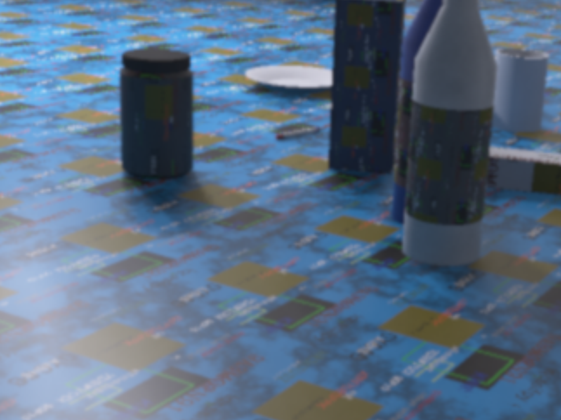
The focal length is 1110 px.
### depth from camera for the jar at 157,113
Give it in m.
1.24

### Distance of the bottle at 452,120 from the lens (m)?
0.99

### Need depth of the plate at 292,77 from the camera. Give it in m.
1.82

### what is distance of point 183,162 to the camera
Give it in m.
1.27

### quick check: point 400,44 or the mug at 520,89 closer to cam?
point 400,44

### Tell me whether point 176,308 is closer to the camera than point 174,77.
Yes.

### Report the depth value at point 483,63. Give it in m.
0.98

